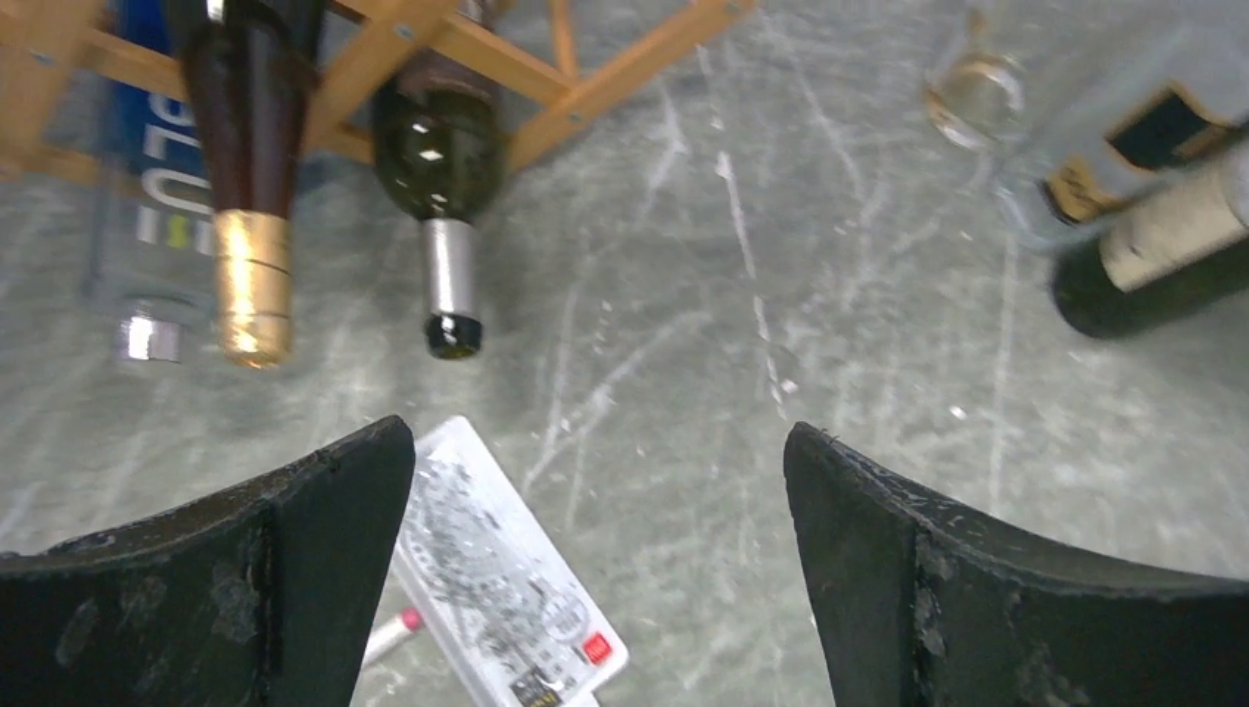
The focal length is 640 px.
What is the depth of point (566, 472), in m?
0.39
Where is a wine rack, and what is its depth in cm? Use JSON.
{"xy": [58, 40], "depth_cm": 26.3}
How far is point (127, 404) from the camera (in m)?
0.38
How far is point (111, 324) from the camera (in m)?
0.39
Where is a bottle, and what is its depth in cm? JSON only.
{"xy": [1137, 279], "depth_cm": 37.7}
